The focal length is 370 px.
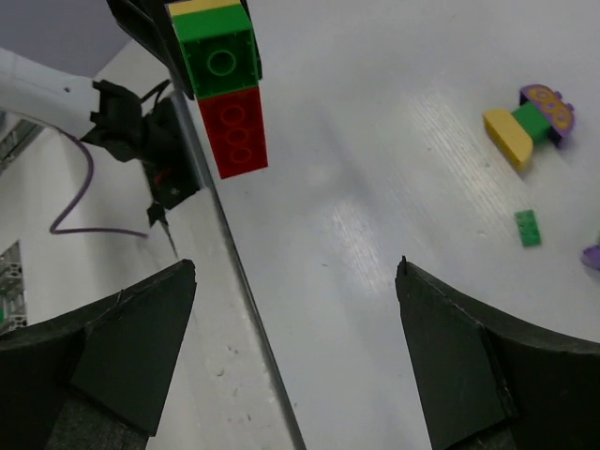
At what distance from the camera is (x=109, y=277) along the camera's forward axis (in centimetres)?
64.3

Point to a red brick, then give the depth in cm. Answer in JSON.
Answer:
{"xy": [236, 131], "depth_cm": 20.6}

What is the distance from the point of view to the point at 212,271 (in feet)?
1.703

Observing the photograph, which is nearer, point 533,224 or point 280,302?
point 533,224

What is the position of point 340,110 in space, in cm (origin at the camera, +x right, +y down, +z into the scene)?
(4.3, -14.6, 47.6)

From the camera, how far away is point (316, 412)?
0.415 m

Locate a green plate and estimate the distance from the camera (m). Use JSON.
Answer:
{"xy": [527, 228], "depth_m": 0.345}

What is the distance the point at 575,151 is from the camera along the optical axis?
34.4 cm

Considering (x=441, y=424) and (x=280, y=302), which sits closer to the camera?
(x=441, y=424)

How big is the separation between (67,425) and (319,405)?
38.4 centimetres

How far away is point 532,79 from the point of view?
0.374 metres

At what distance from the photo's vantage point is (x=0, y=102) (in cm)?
40.9

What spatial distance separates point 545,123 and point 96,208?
0.723 m

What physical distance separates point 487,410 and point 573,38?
1.411 ft

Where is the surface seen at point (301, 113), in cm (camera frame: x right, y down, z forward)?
(-0.9, -15.0, 50.5)

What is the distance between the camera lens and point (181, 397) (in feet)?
1.701

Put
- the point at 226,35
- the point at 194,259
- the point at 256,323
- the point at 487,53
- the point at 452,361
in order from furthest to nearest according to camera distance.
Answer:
1. the point at 194,259
2. the point at 256,323
3. the point at 487,53
4. the point at 226,35
5. the point at 452,361

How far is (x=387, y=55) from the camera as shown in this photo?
1.505ft

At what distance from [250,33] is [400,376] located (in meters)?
0.349
